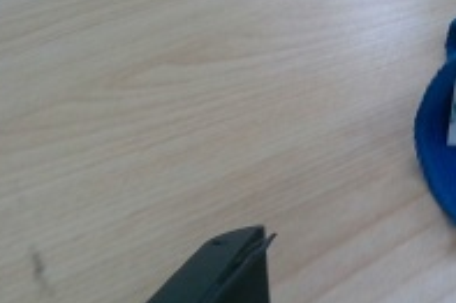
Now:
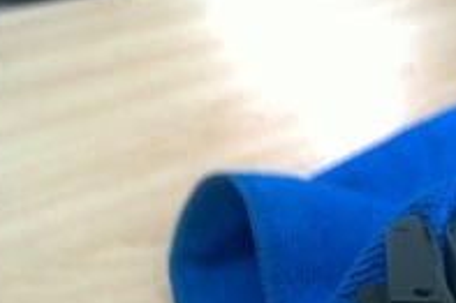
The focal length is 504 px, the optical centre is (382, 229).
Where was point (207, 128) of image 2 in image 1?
out of view
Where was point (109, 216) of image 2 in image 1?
[151, 37]
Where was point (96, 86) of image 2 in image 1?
out of view
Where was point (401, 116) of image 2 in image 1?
out of view
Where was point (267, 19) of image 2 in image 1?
out of view
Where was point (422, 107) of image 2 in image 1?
out of view
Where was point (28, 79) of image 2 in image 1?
out of view
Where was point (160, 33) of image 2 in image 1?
out of view
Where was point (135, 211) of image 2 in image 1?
[178, 32]
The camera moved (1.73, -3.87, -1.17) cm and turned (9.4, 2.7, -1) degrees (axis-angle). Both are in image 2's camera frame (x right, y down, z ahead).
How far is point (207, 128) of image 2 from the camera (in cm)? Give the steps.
Match in image 1: out of view, so can't triangulate
Depth by eye ~ 25.7 cm
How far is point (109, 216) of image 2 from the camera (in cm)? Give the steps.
Match in image 1: (151, 37)
Lens distortion: small
With the camera's turn undone = (151, 37) rotated by (-9.4, -2.7, 1) degrees = (136, 120)
Shift in y = 120 - 216 = -96 px
Pixels from centre = 120 - 229 = -109 px
Depth = (focal length * move down - pixels from centre * move ahead) / shift = (504 * (-3.87) - (-109) * (-1.17)) / (-96) = (-1950.48 - 127.53) / (-96) = -2078.01 / (-96) = 21.6 cm
